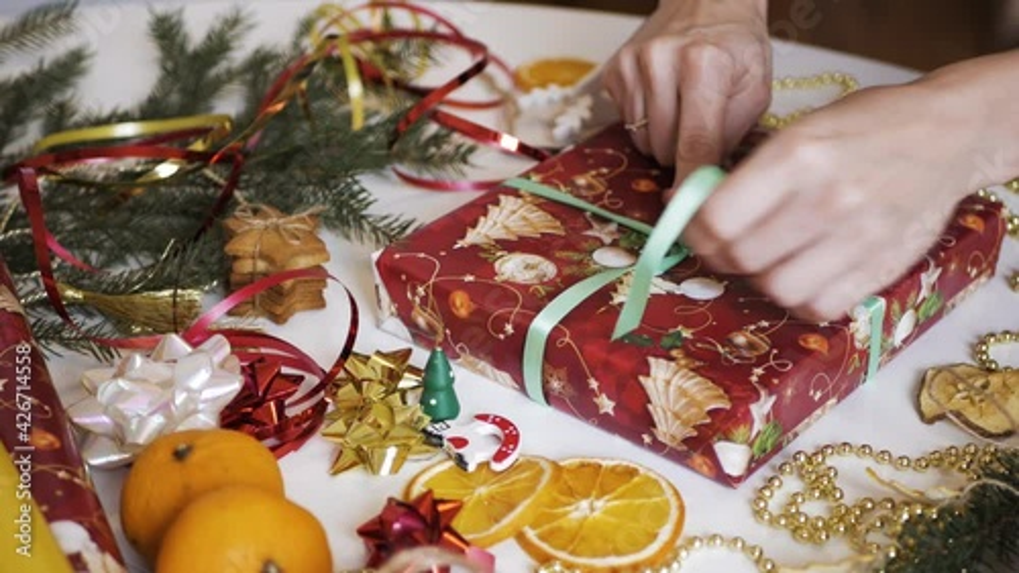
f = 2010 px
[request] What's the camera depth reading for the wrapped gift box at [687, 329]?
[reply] Estimated at 912mm.
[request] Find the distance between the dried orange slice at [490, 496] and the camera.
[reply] It's roughly 867mm from the lens.
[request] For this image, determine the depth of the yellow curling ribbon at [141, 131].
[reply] Around 1102mm.
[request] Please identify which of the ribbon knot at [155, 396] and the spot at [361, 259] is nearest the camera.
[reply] The ribbon knot at [155, 396] is closer.
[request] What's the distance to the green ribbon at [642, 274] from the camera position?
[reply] It's 904mm away.
